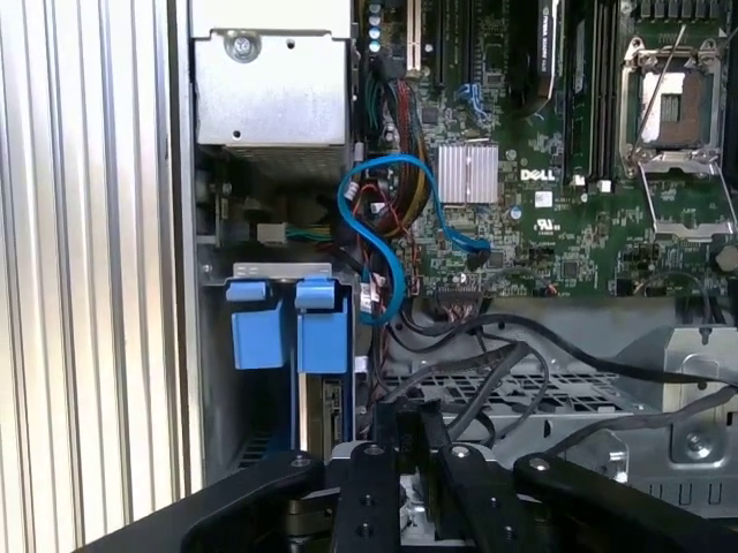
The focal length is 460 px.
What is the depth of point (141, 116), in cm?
35.0
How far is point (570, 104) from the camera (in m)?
0.334
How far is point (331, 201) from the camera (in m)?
0.334
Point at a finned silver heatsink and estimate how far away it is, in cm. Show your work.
Location: (467, 164)
Edges: (469, 143), (469, 203)
Size in the image = 203 − 143 = 60 px
Physical size ≈ 4.4 cm
Depth = focal length × physical size / size in the image = 460 × 4.4 / 60 = 33.7 cm
